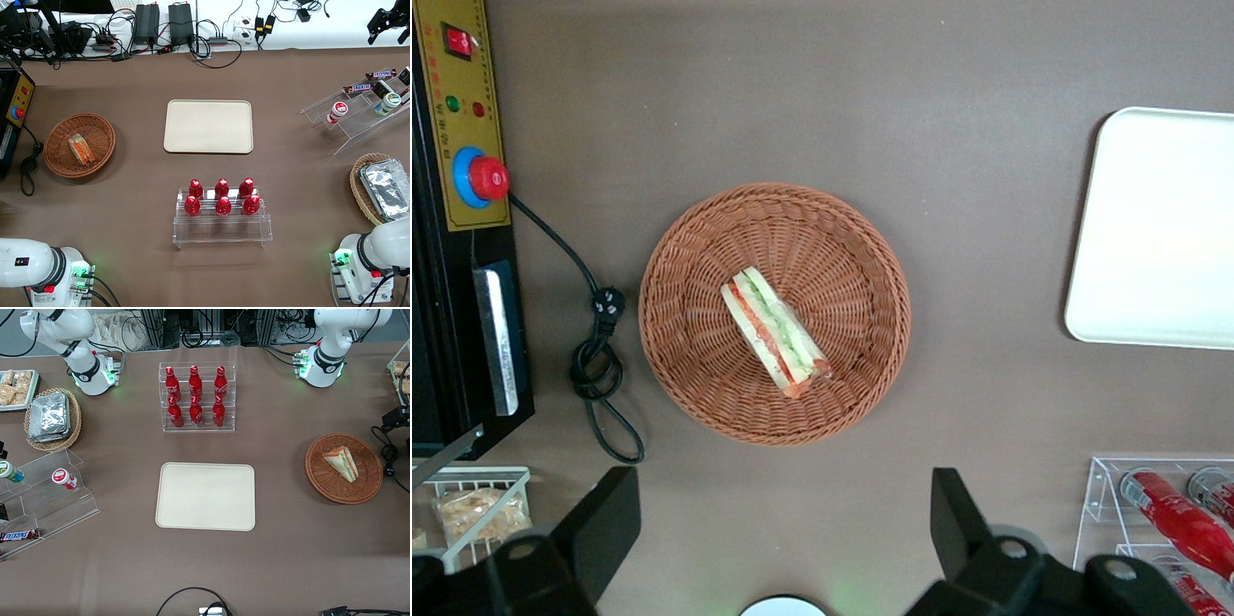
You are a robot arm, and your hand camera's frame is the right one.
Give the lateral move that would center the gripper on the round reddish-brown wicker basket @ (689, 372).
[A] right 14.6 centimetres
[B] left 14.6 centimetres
[B] left 14.6 centimetres
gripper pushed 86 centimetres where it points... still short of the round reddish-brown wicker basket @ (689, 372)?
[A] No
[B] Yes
[A] No
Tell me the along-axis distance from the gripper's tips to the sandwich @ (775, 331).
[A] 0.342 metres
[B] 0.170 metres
[A] 0.342 metres
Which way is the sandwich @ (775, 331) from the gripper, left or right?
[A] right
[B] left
[B] left
